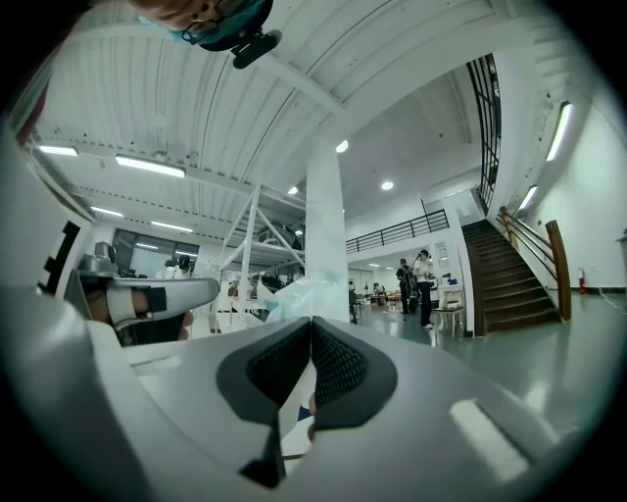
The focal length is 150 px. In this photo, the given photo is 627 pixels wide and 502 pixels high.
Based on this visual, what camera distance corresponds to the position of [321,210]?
112.2 centimetres

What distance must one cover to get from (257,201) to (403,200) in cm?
659.2

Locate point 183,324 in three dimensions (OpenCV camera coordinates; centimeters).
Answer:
(-13.7, 8.4, 11.8)

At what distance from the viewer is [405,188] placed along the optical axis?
5862 mm

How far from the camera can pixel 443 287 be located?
193.2cm

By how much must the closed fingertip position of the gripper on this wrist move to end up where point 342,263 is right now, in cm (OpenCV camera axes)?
(23.5, 7.6, 97.8)

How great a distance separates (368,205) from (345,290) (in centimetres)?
702.0

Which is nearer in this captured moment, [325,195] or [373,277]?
[325,195]

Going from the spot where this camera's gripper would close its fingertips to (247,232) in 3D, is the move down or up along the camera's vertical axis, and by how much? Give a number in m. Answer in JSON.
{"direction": "up", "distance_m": 0.142}

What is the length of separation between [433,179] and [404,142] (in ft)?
7.446

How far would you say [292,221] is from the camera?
1.647 metres

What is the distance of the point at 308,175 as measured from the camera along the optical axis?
1.377m

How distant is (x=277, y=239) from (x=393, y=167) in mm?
6018

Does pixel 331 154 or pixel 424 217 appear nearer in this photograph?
pixel 331 154

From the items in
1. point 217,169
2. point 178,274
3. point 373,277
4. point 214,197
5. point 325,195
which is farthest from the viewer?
point 373,277

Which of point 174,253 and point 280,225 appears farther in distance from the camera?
point 174,253

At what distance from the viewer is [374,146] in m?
4.256

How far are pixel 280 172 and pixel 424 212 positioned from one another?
564.3cm

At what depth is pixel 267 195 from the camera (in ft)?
3.825

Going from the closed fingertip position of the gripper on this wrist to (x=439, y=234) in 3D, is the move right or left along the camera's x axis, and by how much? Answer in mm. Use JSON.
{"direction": "right", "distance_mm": 4432}

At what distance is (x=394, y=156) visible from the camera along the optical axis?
178.06 inches

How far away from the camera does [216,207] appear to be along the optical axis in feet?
10.290

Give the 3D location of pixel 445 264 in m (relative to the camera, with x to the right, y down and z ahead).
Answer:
(4.284, 0.589, 3.793)

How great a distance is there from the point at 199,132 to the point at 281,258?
1.964m

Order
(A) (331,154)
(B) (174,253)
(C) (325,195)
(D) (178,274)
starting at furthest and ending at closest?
(B) (174,253) → (D) (178,274) → (A) (331,154) → (C) (325,195)

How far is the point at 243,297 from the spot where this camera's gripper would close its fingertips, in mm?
871

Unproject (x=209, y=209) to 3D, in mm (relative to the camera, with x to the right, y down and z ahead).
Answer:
(-2540, -906, 3199)
